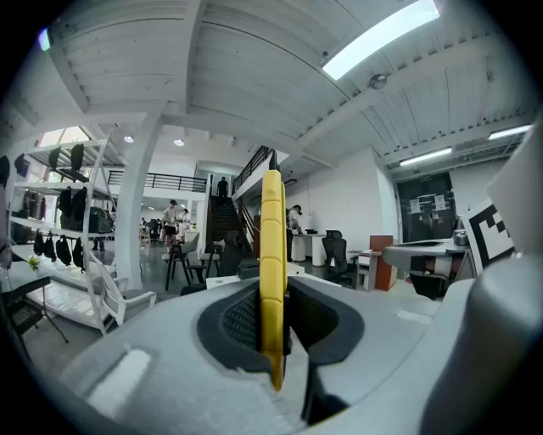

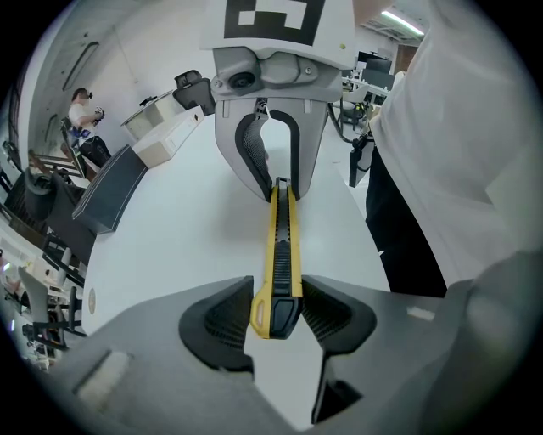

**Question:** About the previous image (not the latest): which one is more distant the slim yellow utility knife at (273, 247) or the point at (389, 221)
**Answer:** The point at (389, 221).

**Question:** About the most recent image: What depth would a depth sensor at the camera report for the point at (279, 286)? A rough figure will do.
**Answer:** 0.1m.

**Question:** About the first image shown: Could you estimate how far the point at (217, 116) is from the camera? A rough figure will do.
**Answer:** 1.5m.

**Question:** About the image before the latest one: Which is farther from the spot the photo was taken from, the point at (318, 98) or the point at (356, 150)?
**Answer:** The point at (356, 150).

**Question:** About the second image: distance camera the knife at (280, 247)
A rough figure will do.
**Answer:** 0.1m.

